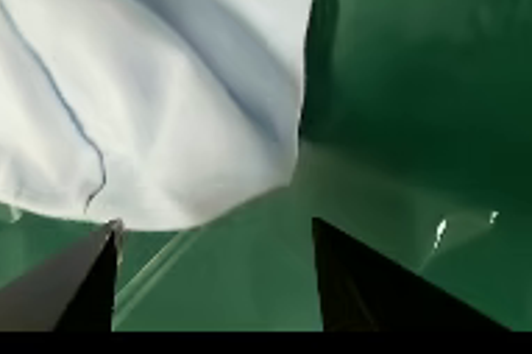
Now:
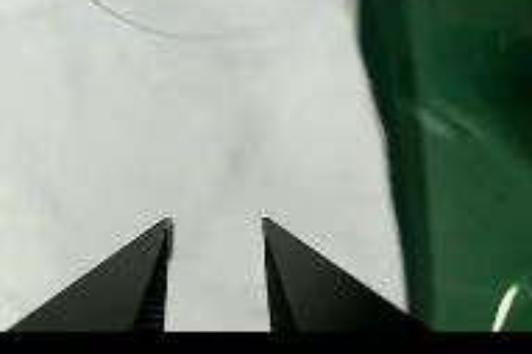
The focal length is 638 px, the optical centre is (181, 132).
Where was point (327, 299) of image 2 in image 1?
on the gripper
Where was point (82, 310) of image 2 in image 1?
on the gripper
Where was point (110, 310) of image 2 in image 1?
on the gripper
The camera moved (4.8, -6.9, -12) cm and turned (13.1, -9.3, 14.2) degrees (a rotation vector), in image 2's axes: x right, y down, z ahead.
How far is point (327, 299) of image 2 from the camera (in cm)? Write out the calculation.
In image 1: it moves with the camera, so can't triangulate
Depth by eye ≈ 11.5 cm
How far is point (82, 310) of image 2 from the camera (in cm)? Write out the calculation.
In image 1: it moves with the camera, so can't triangulate
Depth by eye ≈ 11.3 cm
